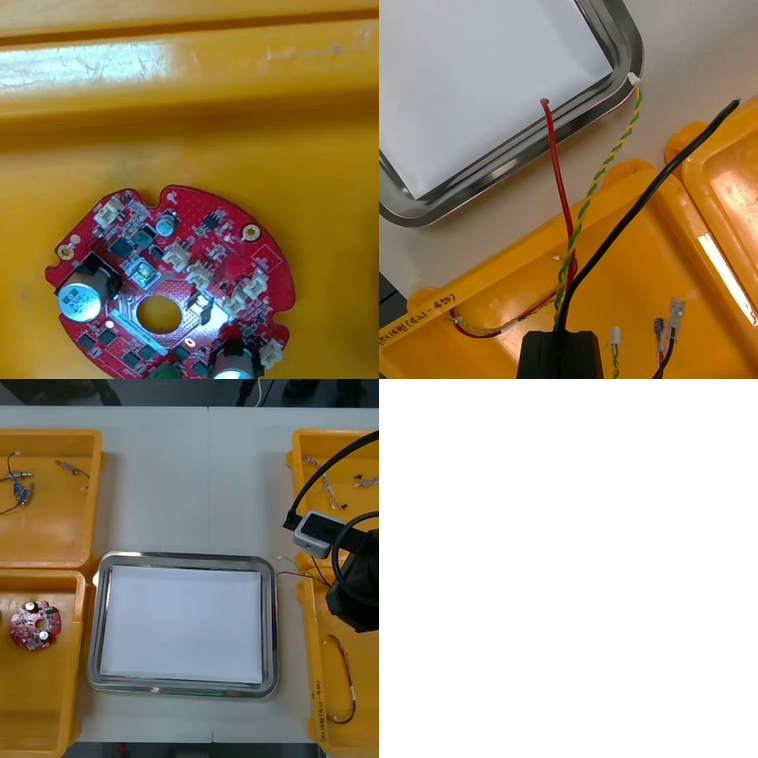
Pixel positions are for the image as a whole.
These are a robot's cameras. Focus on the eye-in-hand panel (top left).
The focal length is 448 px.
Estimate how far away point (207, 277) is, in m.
0.16
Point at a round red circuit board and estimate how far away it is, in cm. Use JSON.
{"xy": [170, 308], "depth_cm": 17.8}
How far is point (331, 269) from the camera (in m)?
0.18
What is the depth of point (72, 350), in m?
0.18
